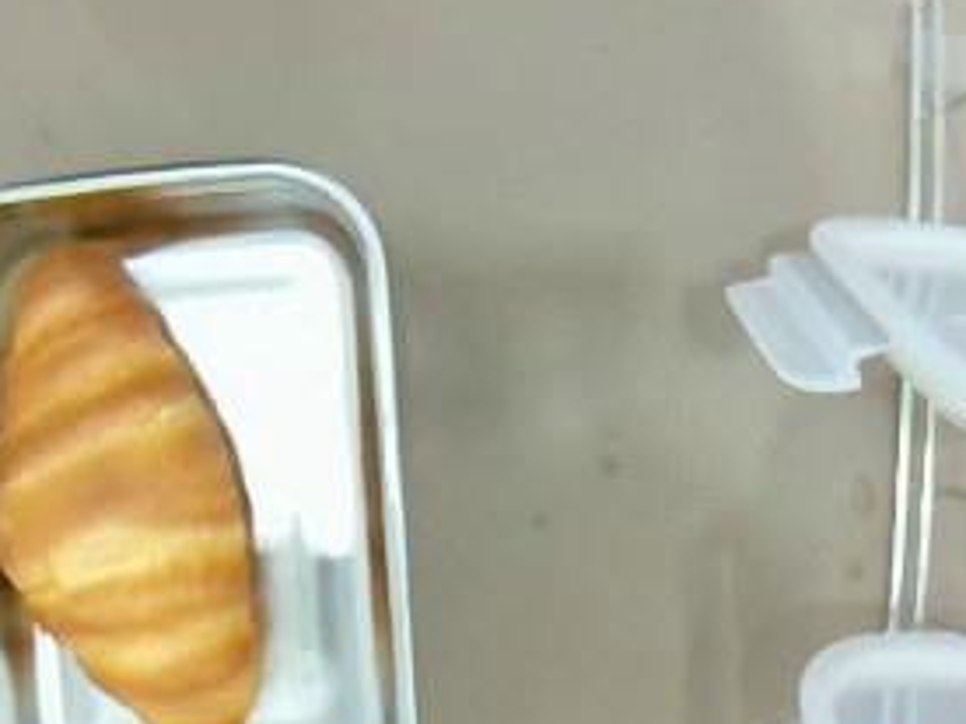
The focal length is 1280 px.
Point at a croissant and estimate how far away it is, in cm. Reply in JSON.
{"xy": [117, 498], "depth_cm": 32.4}
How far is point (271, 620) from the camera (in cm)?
37.4
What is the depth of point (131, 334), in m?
0.34
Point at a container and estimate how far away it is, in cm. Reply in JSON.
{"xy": [257, 257], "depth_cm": 36.3}
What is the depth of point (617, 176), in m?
0.36
